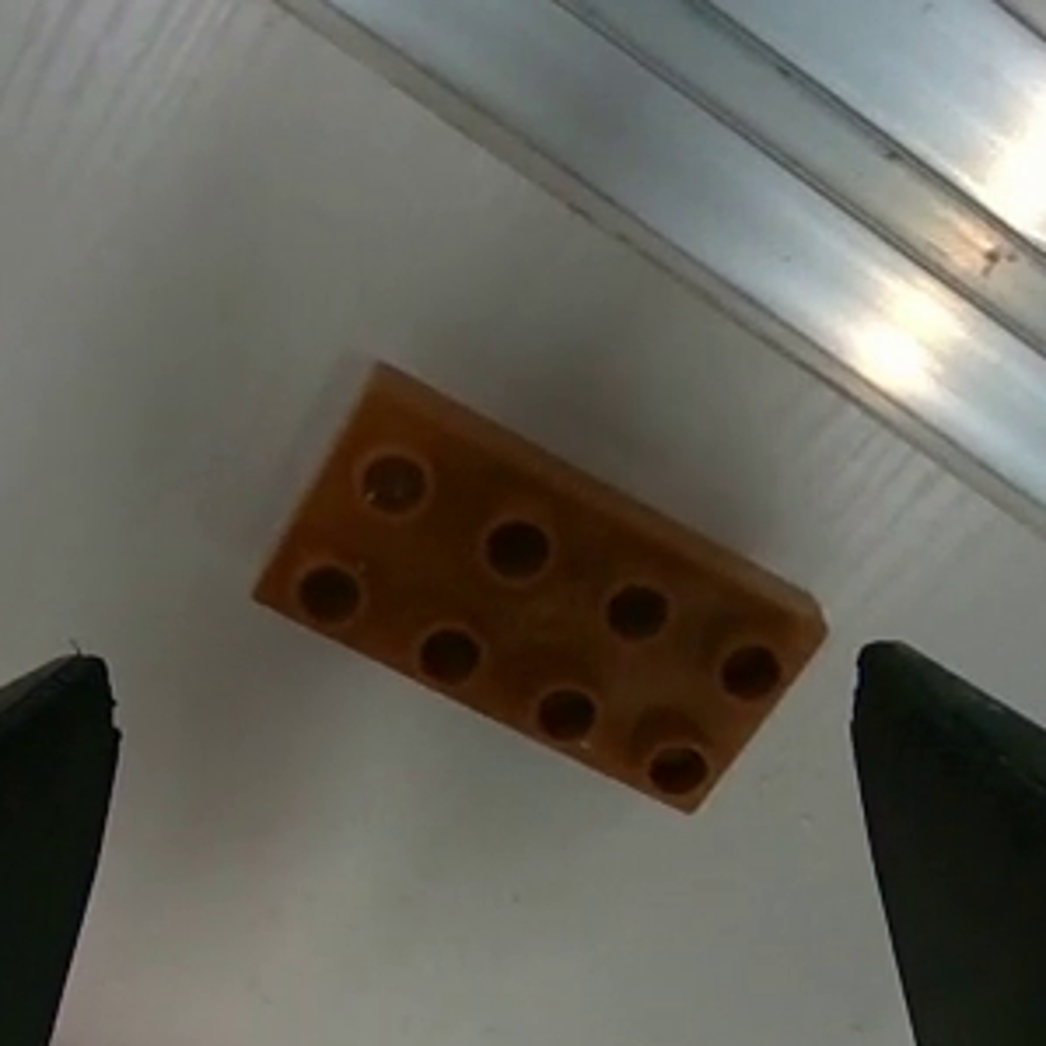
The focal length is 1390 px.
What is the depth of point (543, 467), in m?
0.162
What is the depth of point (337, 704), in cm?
18.1
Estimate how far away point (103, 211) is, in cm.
15.6
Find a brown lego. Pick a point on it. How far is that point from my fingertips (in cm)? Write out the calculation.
Where the fingertips would meet: at (483, 679), depth ≈ 14.9 cm
Brown lego: at (442, 550), depth ≈ 16.0 cm
Forward = object depth − fingertip depth = 16.0 − 14.9 = 1.1 cm
Right of the fingertips ≈ -0.5 cm
Down from the fingertips ≈ -1.3 cm
Total distance = √(forward² + right² + down²) = √(1.1² + (-0.5)² + (-1.3)²) = 1.8 cm
